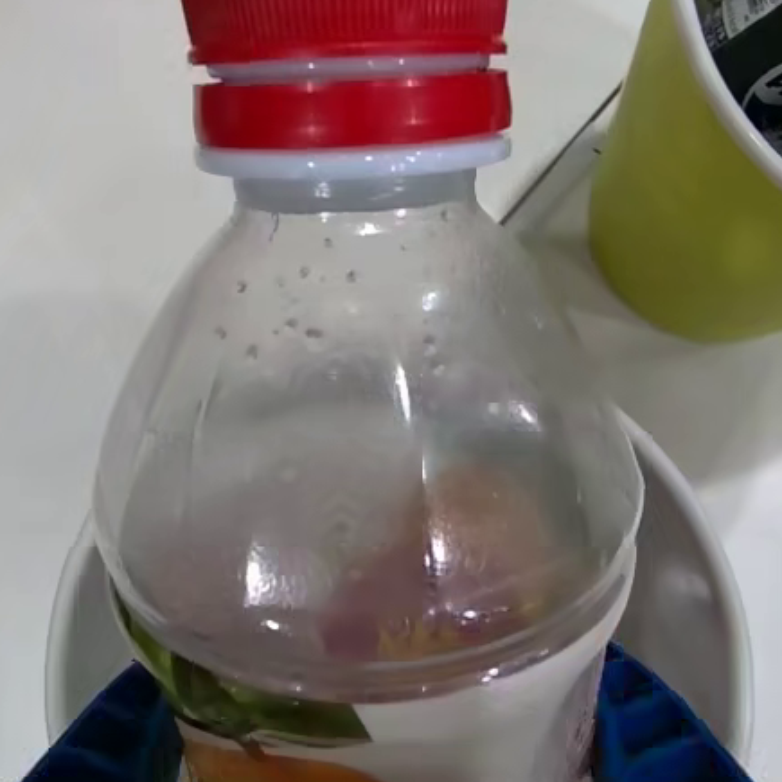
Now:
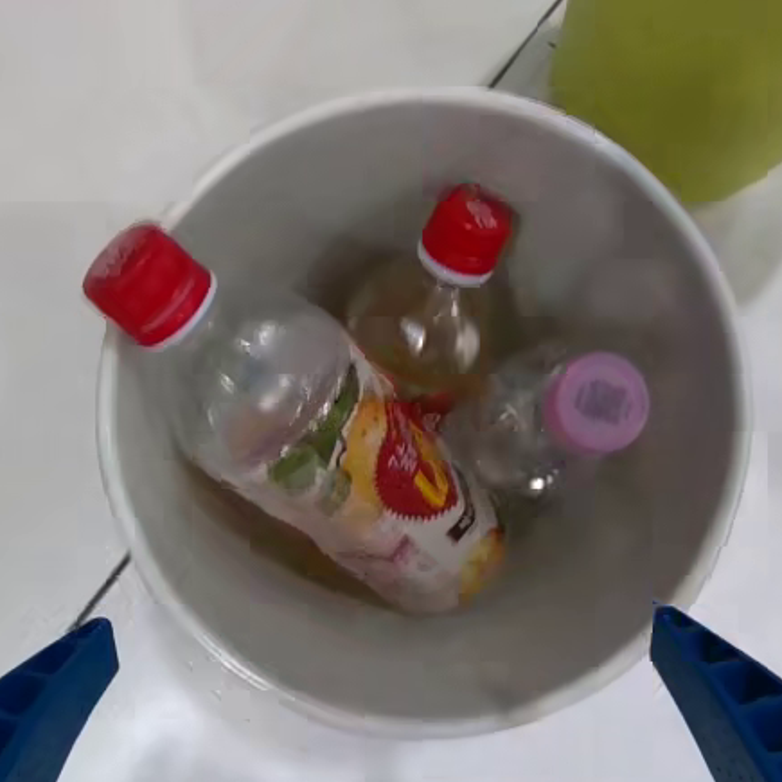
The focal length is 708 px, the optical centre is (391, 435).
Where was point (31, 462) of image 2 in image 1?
[32, 575]
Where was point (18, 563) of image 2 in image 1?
[14, 676]
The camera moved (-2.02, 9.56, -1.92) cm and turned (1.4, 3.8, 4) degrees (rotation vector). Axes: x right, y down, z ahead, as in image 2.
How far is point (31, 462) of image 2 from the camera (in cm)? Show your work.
Same point in image 1: (32, 575)
Lens distortion: small
Without the rotation = (32, 575) rotated by (-1.4, -3.8, -4) degrees = (-20, 626)
Shift in y = 626 - 462 = 164 px
Pixels from centre = 626 - 435 = 191 px
Depth = (focal length * move down - pixels from centre * move ahead) / shift = (708 * 9.56 - 191 * (-1.92)) / 164 = (6768.48 - (-366.72)) / 164 = 7135.2 / 164 = 43.5 cm
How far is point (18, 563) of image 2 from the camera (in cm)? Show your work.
Same point in image 1: (14, 676)
Lens distortion: small
Without the rotation = (14, 676) rotated by (-1.4, -3.8, -4) degrees = (-33, 734)
Shift in y = 734 - 563 = 171 px
Pixels from centre = 734 - 435 = 299 px
Depth = (focal length * move down - pixels from centre * move ahead) / shift = (708 * 9.56 - 299 * (-1.92)) / 171 = (6768.48 - (-574.08)) / 171 = 7342.56 / 171 = 42.9 cm
